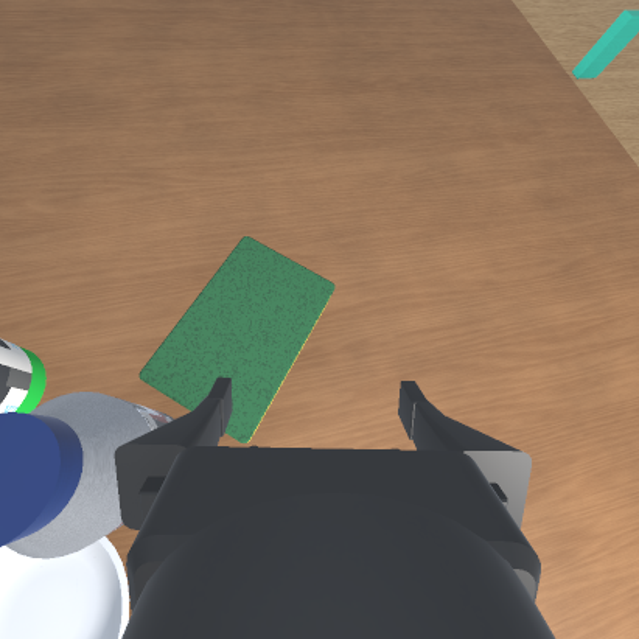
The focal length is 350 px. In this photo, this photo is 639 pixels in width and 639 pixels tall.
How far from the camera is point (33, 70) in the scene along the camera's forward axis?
0.274 meters

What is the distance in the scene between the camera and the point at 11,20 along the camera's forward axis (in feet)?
0.944

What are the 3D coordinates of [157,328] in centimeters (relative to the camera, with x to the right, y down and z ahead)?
(-10.6, 0.6, 22.6)

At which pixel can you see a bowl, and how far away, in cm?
[20,635], 17.1 cm

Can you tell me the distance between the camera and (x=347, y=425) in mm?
229

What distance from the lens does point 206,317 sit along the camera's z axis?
0.201 metres

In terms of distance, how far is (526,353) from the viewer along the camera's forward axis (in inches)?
10.48

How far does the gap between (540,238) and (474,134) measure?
0.396 feet

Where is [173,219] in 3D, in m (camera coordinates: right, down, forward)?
(-0.111, -0.075, 0.252)

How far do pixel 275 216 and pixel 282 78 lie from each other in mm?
163

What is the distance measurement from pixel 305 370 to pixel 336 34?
1.197ft

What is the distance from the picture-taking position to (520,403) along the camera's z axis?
25.3cm

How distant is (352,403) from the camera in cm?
23.4

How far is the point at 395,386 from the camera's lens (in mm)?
242

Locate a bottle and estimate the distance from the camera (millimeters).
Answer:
(31, 478), 87 millimeters

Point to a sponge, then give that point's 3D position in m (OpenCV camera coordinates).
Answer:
(241, 335), at (-0.045, 0.008, 0.201)

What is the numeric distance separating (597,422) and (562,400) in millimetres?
26
